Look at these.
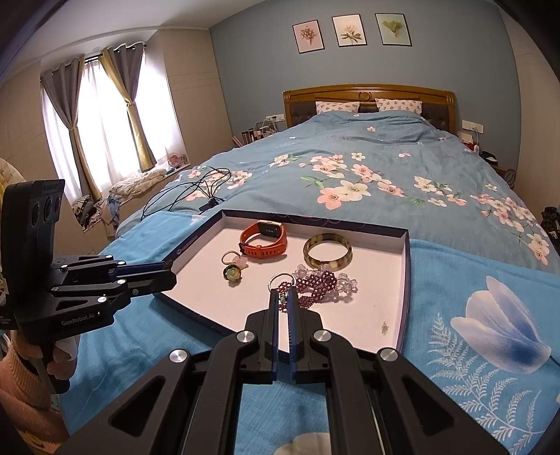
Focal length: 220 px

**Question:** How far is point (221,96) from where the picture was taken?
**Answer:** 2.340m

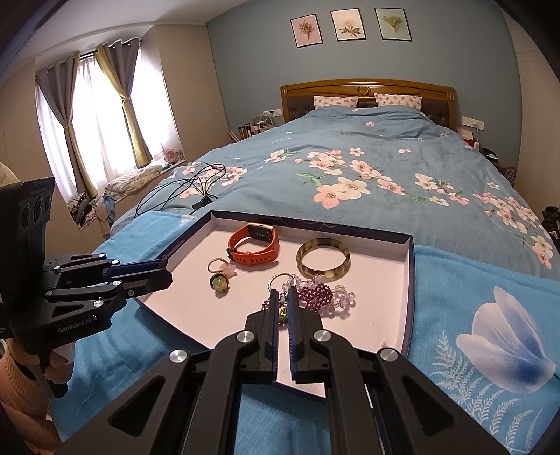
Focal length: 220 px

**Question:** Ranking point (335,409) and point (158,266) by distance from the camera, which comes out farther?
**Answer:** point (158,266)

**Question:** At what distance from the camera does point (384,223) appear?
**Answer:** 0.390m

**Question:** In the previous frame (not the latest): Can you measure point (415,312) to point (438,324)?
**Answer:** 0.030m

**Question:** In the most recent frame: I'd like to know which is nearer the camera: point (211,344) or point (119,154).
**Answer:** point (211,344)

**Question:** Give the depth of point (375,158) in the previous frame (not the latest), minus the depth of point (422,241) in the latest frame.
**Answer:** 0.450m

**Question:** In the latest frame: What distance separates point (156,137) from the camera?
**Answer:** 2.106m

